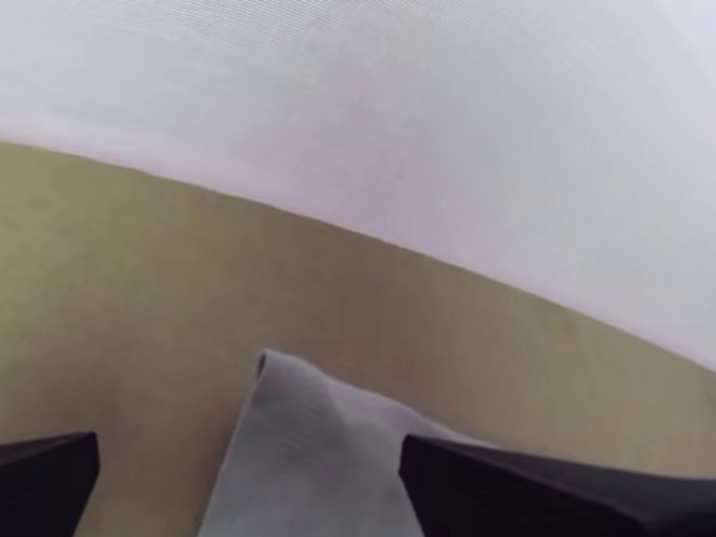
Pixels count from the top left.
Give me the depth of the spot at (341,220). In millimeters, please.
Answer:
around 225 millimeters
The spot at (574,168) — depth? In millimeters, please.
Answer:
around 235 millimeters
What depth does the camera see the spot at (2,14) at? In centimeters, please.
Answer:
around 12 centimeters
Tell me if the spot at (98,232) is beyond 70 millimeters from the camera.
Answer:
yes
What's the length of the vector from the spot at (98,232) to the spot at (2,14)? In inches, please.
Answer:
around 3 inches
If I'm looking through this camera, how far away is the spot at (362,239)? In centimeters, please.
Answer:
around 22 centimeters
